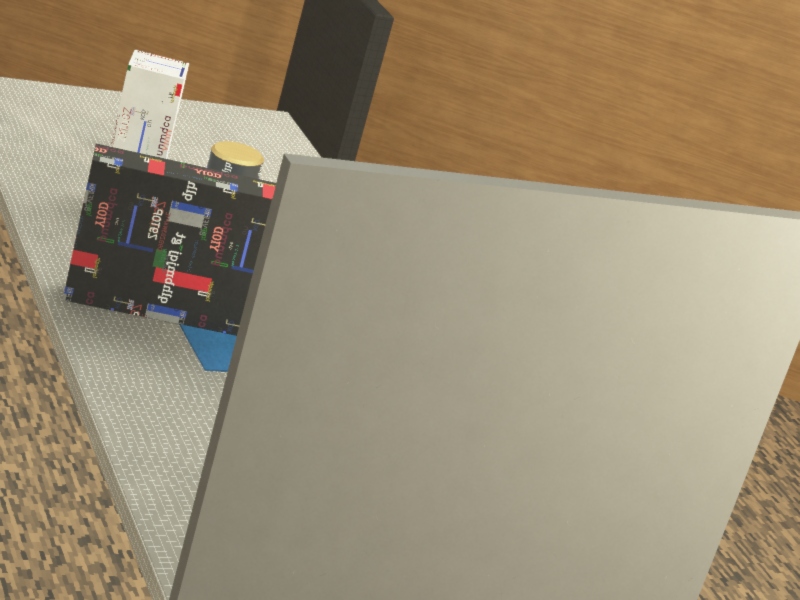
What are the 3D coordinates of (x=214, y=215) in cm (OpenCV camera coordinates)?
(-22.2, -10.1, 229.1)

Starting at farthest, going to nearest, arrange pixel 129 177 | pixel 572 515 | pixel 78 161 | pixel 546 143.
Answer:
pixel 546 143 > pixel 78 161 > pixel 129 177 > pixel 572 515

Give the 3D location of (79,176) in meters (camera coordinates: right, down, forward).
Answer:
(-0.450, -0.174, 2.686)

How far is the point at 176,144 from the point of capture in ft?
9.491

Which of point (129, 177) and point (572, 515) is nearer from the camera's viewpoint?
point (572, 515)

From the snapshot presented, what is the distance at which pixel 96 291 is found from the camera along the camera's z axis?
2323mm

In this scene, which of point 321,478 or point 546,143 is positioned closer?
point 321,478

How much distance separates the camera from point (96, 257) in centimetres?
230.4

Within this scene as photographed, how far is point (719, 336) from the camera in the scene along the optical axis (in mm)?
1843

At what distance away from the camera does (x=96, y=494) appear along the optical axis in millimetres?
3706

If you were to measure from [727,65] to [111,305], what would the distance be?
2.724 meters

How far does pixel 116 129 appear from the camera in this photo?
252.2cm

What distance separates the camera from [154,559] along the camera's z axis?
6.182 feet

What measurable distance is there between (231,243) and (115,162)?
17.0cm

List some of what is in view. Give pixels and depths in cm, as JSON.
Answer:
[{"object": "box", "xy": [167, 240], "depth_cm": 230.1}]

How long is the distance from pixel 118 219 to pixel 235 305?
0.180 meters

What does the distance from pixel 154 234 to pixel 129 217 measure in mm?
37

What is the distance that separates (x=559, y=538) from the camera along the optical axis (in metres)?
1.897
